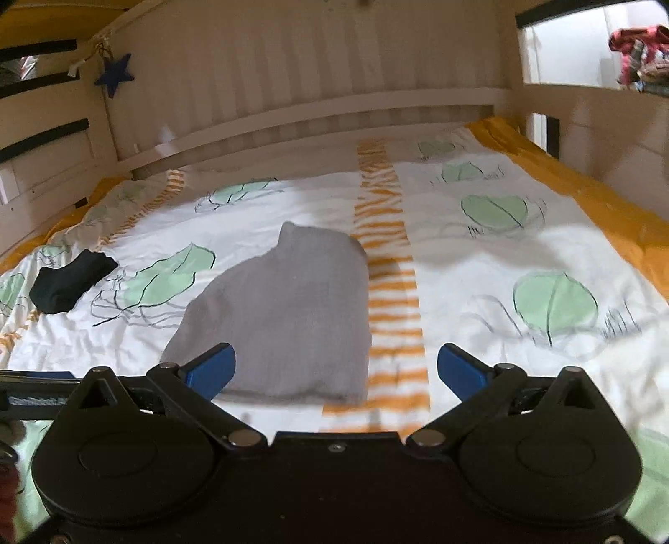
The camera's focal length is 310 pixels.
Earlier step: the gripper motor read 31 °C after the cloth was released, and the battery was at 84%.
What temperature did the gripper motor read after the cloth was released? 31 °C
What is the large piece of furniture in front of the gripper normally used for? Sleeping or resting
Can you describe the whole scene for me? A black gripper with blue pads is held over a bed with a pale wooden frame. The bedding is white with green leaf shapes and orange stripes, and a grey cloth and a small crumpled black cloth lie on it. A dark blue star hangs at the upper left, and some folded fabric is visible at the upper right.
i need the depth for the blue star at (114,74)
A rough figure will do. Around 977 millimetres.
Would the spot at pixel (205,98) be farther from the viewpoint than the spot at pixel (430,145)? Yes.
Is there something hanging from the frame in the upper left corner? Yes, there is.
